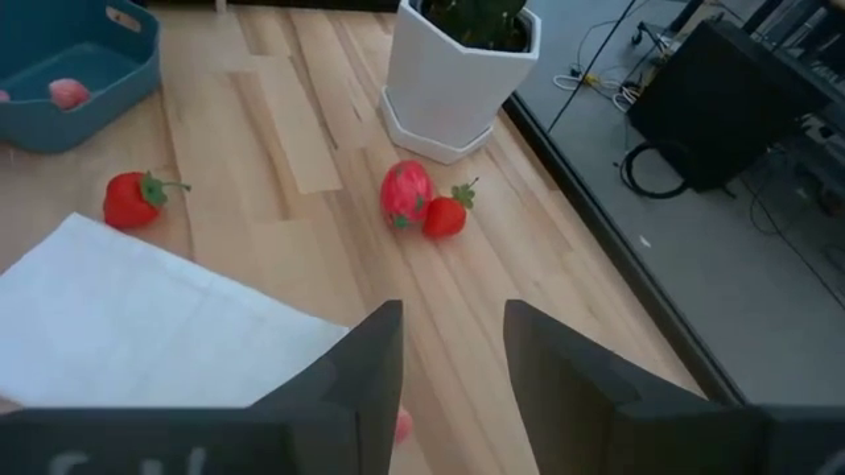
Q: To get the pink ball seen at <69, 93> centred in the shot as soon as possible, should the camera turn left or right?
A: left
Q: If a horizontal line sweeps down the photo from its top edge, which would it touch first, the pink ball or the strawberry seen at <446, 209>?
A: the pink ball
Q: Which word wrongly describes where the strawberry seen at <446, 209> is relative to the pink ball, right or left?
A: left
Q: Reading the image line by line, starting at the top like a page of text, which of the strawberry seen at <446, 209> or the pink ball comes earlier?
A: the pink ball
